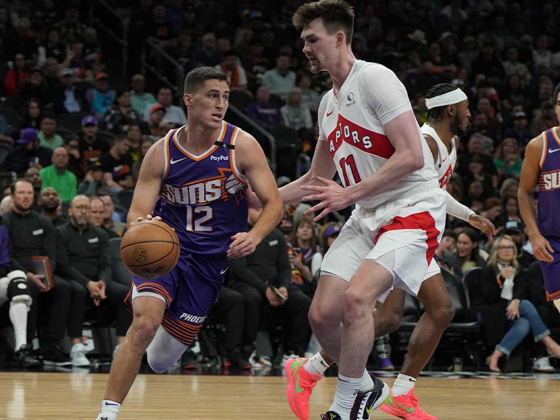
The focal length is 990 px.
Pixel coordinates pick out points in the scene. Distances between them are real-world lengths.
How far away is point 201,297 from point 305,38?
1.43 meters

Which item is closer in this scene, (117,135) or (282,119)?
(117,135)

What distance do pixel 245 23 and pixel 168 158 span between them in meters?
12.8

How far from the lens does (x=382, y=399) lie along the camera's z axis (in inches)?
195

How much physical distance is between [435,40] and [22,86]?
28.8 ft

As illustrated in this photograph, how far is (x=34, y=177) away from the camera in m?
10.8

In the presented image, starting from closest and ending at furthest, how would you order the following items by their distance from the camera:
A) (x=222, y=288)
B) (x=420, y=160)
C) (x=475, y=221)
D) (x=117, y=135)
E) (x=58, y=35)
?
(x=420, y=160)
(x=475, y=221)
(x=222, y=288)
(x=117, y=135)
(x=58, y=35)

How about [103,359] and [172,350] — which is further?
[103,359]

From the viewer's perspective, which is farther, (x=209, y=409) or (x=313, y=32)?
(x=209, y=409)

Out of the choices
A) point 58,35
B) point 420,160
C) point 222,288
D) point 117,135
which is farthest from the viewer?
point 58,35

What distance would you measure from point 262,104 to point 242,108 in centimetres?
33

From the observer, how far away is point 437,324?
574 cm

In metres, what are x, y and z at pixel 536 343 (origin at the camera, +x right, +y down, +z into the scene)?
(2.74, 1.43, 10.59)

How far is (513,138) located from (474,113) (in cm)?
123

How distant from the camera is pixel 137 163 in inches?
468

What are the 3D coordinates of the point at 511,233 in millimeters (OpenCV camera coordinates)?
(2600, 266, 11117)

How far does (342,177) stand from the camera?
5.02 meters

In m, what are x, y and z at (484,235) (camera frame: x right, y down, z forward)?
(2.50, 0.31, 12.09)

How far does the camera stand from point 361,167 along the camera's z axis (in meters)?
4.88

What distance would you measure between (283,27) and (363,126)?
43.3ft

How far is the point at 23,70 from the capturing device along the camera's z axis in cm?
1409

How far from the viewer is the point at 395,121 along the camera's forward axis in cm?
471

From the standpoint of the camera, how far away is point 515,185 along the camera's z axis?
12789 millimetres
